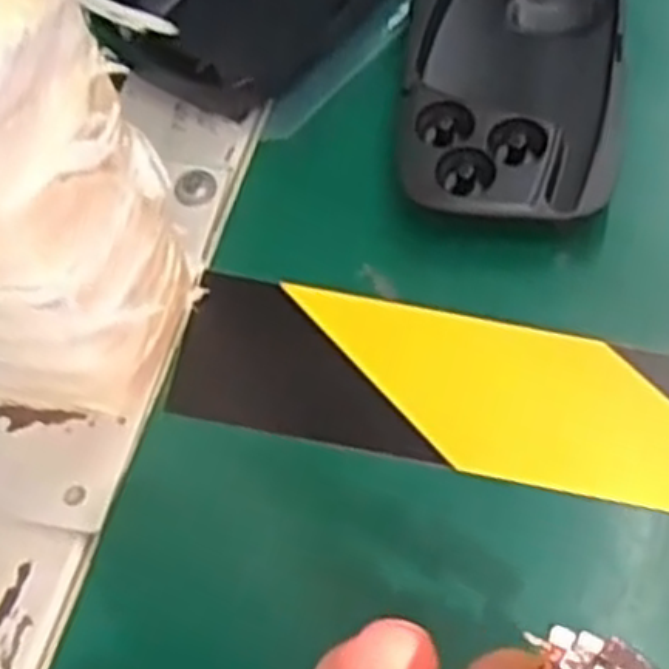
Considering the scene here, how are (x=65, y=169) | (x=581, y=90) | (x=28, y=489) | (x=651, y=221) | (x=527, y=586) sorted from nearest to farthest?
(x=65, y=169) → (x=527, y=586) → (x=28, y=489) → (x=581, y=90) → (x=651, y=221)

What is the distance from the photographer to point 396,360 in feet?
0.801

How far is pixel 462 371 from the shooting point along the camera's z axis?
0.787ft

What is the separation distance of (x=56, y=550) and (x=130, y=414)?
34 mm

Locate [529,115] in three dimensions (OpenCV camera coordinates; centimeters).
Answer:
(4.8, -5.4, 26.1)

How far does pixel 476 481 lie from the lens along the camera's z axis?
22.6 centimetres

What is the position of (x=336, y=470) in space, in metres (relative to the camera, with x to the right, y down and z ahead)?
(0.000, 0.030, 0.231)

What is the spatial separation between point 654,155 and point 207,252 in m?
0.522

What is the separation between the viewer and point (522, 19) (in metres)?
0.289

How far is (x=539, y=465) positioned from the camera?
0.226 m

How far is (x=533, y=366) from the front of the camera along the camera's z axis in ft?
0.782

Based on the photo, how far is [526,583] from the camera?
21.5 centimetres

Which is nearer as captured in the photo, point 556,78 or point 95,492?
point 95,492

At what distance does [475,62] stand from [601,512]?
126mm

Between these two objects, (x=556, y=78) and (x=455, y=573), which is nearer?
(x=455, y=573)

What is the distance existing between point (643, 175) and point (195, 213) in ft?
1.722

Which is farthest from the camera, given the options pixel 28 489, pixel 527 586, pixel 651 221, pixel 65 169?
pixel 651 221

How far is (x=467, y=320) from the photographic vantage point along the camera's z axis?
0.811 ft

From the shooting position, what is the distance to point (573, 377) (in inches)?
9.28

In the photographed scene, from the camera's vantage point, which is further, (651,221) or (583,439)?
(651,221)

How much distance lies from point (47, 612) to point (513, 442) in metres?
0.104

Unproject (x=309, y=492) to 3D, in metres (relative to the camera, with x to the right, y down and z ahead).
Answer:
(-0.005, 0.034, 0.229)

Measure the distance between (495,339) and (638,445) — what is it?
4.1cm
